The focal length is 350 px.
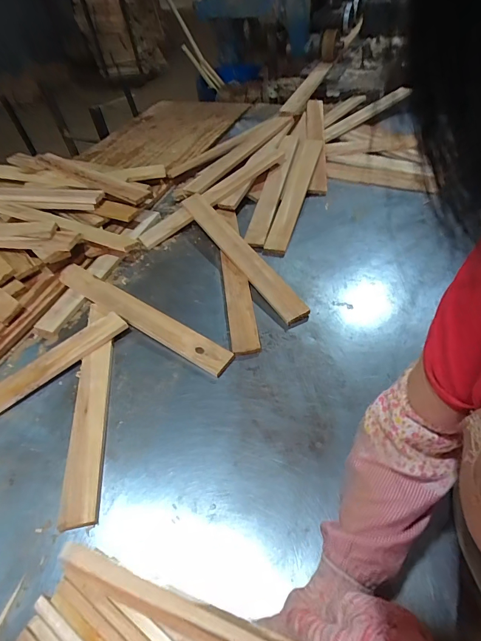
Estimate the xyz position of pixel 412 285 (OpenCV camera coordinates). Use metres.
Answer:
(0.389, -0.079, 0.798)

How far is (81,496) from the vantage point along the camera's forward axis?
0.568 m

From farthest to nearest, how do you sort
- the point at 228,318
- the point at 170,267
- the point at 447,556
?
the point at 170,267
the point at 228,318
the point at 447,556

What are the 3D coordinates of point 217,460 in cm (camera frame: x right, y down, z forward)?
(-4.0, 24.1, 60.5)

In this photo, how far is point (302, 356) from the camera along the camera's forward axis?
2.343 feet

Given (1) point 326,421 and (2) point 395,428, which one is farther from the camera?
(1) point 326,421

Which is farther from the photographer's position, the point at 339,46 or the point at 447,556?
the point at 339,46

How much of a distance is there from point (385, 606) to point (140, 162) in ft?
4.645

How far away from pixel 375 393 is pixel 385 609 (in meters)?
0.367

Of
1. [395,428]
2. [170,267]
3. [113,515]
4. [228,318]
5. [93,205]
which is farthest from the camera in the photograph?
[93,205]

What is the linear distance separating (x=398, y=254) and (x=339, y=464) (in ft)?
1.781

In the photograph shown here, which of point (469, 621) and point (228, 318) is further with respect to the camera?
point (228, 318)

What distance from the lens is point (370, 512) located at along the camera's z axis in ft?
1.289

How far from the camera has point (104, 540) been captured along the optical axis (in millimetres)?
540

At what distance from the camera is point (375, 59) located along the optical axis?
4.155ft

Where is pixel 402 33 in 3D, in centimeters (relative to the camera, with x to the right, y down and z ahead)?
(58.3, -102.9, 126.3)

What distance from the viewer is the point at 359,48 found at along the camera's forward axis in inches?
47.36

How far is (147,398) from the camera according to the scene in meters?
0.698

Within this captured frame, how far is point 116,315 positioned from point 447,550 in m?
0.725

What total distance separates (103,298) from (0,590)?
556 millimetres

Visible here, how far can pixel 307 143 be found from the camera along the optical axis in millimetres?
1044

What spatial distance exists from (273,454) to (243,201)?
2.279 feet

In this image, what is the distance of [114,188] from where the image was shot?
1.047 m
